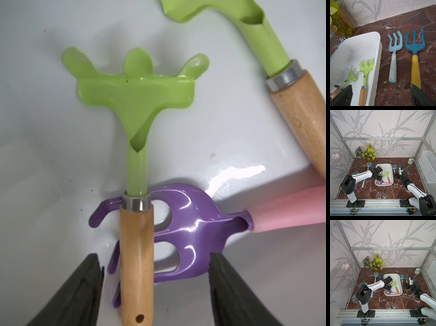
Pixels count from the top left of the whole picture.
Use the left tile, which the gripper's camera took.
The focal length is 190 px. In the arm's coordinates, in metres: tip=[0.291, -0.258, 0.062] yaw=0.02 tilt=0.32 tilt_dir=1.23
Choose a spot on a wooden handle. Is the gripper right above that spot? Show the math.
Wooden handle: pixel (137, 250)
Where the gripper would land: (150, 235)
Offset right in the picture ≈ -0.008 m
Offset up in the picture ≈ -0.008 m
Picture right, in the arm's axes = (cos(yaw), sin(yaw)) = (cos(0.02), sin(0.02)) = (1.000, 0.020)
Picture up, in the arm's axes = (-sin(yaw), cos(yaw)) = (-0.020, 1.000)
Move = offset right · picture right + offset up · picture up = -0.008 · (1.000, 0.020) + (-0.008) · (-0.020, 1.000) = (-0.008, -0.008) m
Target = tip + move = (0.291, -0.258) + (-0.008, -0.008) = (0.283, -0.266) m
Distance to move = √((-0.008)² + (-0.008)²) = 0.011 m
Lined up (within 0.02 m)? 0.011 < 0.02, so yes
